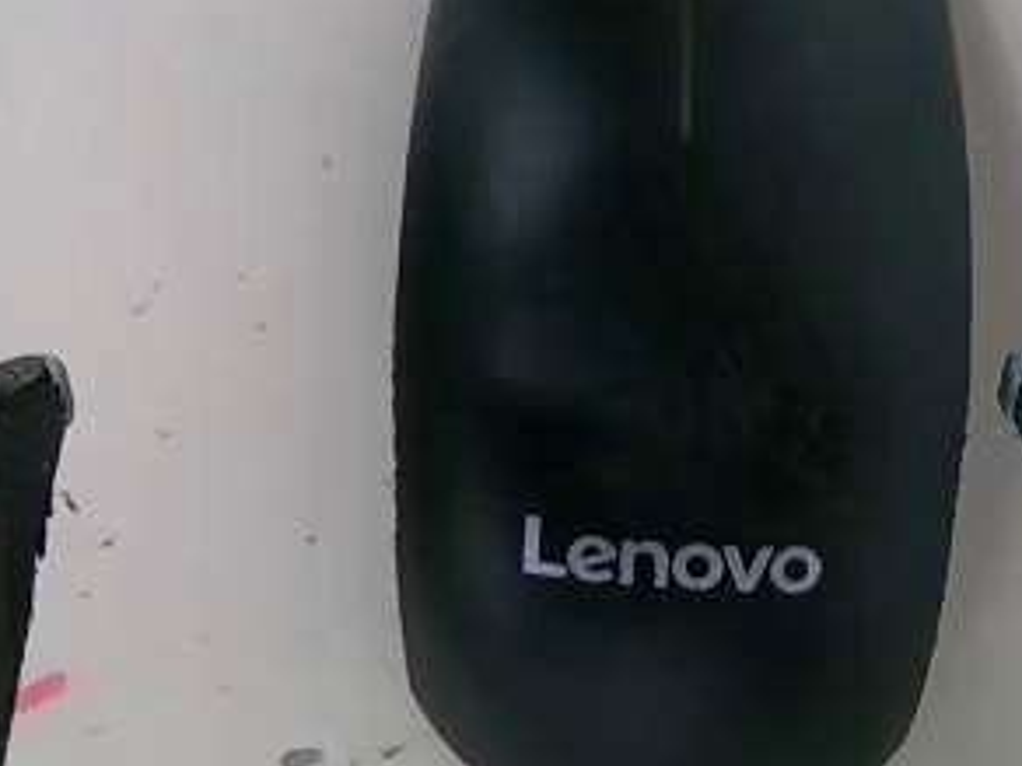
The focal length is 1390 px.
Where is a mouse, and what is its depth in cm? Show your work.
Position in the image: (680, 348)
Edge pixels: (398, 316), (968, 337)
Apparent size = √((968 − 398)² + (337 − 316)²) = 570 px
Actual size ≈ 5.5 cm
Depth = focal length × actual size / apparent size = 1390 × 5.5 / 570 = 13.4 cm
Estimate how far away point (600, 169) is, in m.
0.136
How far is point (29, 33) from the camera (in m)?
0.177
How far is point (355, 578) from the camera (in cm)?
15.0
